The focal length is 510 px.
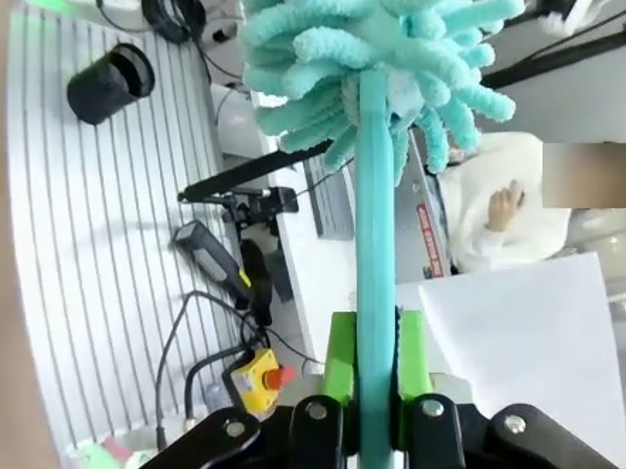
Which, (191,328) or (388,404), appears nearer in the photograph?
(388,404)

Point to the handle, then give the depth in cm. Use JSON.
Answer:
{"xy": [376, 285], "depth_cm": 12.7}

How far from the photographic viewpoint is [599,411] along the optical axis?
27.76 inches

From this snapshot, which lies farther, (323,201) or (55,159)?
(323,201)

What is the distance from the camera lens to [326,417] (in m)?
0.103

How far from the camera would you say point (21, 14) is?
0.581m

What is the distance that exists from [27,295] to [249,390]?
36.7 centimetres

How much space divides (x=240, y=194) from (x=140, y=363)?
334 mm

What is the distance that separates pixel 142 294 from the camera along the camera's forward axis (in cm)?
68.2

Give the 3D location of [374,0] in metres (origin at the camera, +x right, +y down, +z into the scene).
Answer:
(0.018, -0.067, 0.137)

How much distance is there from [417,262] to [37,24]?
31.48 inches

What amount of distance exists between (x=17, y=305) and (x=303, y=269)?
0.538 m

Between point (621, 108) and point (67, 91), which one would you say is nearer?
point (67, 91)

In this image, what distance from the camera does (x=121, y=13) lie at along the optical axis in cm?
74.1

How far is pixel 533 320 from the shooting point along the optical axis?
0.657m

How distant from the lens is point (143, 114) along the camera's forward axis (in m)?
0.772

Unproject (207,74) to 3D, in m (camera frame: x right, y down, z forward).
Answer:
(-0.204, -0.307, 0.945)

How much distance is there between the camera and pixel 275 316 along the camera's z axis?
0.885 metres
